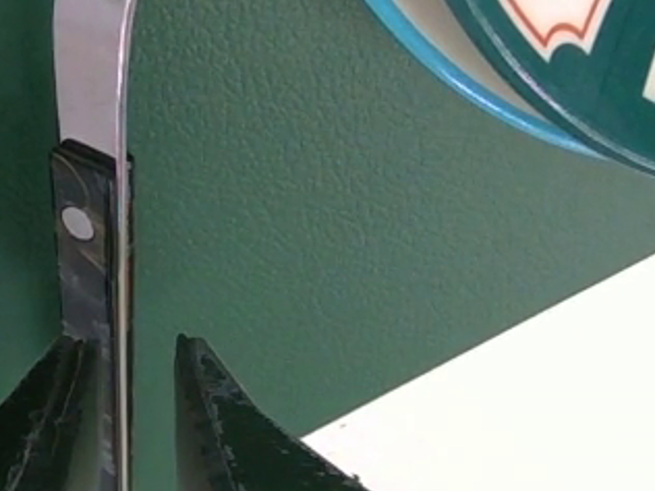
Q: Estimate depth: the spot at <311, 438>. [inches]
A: 9.0
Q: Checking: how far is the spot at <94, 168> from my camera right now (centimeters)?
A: 14.1
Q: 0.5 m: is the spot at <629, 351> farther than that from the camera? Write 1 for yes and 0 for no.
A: 0
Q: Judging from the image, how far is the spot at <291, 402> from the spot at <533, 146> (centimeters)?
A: 8.1
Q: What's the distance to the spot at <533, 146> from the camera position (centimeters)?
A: 18.1
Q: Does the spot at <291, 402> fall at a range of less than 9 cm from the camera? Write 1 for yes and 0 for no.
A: 0
